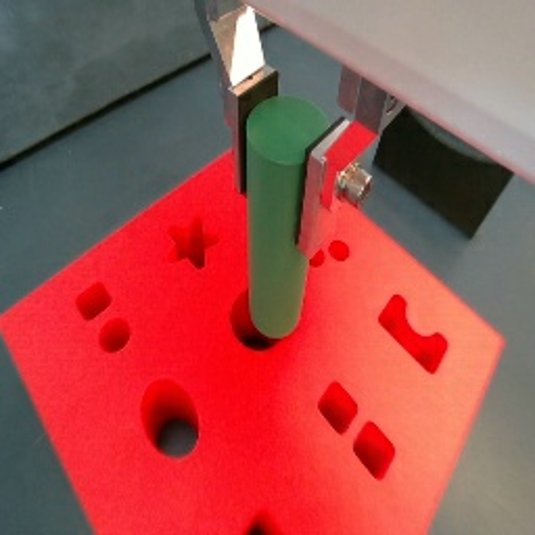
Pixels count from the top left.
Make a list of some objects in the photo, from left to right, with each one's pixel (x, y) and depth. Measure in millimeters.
- red board with holes: [161, 406], 202 mm
- black block: [462, 189], 312 mm

